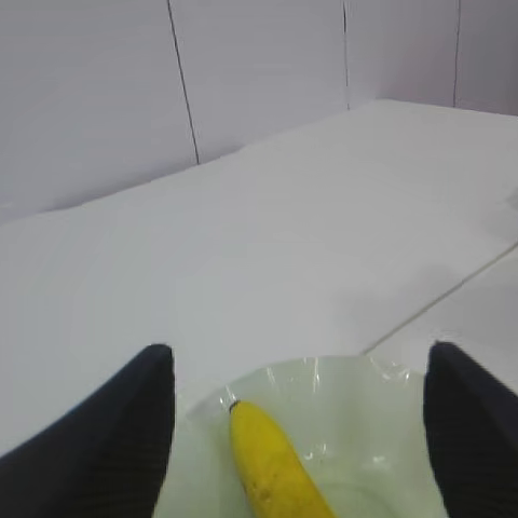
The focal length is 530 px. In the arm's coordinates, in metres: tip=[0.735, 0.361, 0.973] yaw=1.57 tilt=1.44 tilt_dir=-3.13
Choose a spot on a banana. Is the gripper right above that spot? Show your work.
Banana: pixel (273, 469)
Going straight down, the gripper lands: below the picture
Gap right in the picture ≈ -0.028 m
Gap up in the picture ≈ 0.119 m
Picture right, in the arm's axes = (cos(yaw), sin(yaw)) = (cos(1.57), sin(1.57)) = (0.001, 1.000)
Picture up, in the arm's axes = (-sin(yaw), cos(yaw)) = (-1.000, 0.001)
Move = gap right * picture right + gap up * picture up = -0.028 * (0.001, 1.000) + 0.119 * (-1.000, 0.001) = (-0.119, -0.028) m
New position = tip + move = (0.735, 0.361) + (-0.119, -0.028) = (0.616, 0.333) m
Length of the move = sqrt((-0.119)^2 + (-0.028)^2) = 0.122 m
Lined up (within 0.02 m)? 0.122 >= 0.02, so no
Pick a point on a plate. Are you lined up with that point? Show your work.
Plate: pixel (376, 400)
Going straight down, the gripper lands: below the picture
Gap right in the picture ≈ 0.039 m
Gap up in the picture ≈ 0.178 m
Picture right, in the arm's axes = (cos(yaw), sin(yaw)) = (cos(1.57), sin(1.57)) = (0.001, 1.000)
Picture up, in the arm's axes = (-sin(yaw), cos(yaw)) = (-1.000, 0.001)
Move = gap right * picture right + gap up * picture up = 0.039 * (0.001, 1.000) + 0.178 * (-1.000, 0.001) = (-0.178, 0.039) m
New position = tip + move = (0.735, 0.361) + (-0.178, 0.039) = (0.557, 0.400) m
Length of the move = sqrt((-0.178)^2 + 0.039^2) = 0.182 m
Lined up (within 0.02 m)? 0.182 >= 0.02, so no
